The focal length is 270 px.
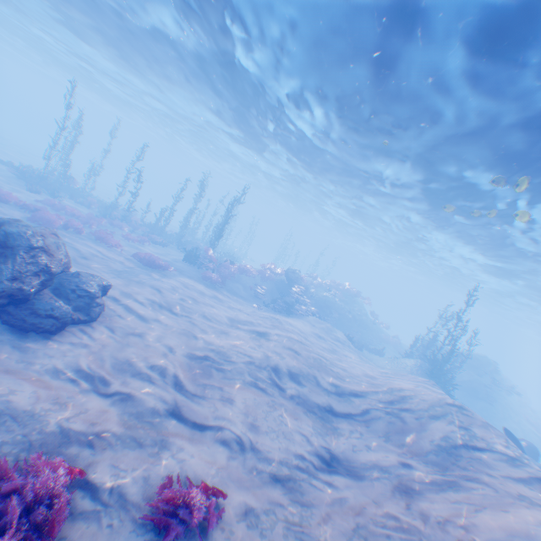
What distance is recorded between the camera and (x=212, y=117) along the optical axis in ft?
84.4

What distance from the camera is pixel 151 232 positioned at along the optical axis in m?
25.8

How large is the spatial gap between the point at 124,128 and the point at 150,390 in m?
85.0

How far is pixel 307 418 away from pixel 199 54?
1955 cm

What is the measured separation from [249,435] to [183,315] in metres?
7.02

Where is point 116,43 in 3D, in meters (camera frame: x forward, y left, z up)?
(20.52, 11.70, 17.21)

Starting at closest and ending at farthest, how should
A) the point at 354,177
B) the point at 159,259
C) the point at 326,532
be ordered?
the point at 326,532 < the point at 159,259 < the point at 354,177

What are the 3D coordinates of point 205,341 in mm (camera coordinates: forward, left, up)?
(10914, 2609, -2882)

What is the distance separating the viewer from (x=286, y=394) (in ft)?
30.2

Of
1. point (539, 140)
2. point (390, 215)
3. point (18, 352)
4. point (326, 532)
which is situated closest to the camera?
point (326, 532)

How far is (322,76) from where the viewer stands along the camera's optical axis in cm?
1230

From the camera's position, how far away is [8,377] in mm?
5656

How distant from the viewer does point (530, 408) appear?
106 feet

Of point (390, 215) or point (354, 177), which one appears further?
point (390, 215)

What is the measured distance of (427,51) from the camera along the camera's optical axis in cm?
864

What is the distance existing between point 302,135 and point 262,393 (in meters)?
17.6

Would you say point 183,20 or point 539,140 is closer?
point 539,140

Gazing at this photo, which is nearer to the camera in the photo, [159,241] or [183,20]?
[183,20]

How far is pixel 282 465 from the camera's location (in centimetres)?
641

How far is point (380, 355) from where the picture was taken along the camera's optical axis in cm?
2481

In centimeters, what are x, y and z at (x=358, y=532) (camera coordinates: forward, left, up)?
(502, -164, -487)

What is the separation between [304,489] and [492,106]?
512 inches

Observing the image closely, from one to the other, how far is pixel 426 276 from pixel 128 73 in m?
56.7
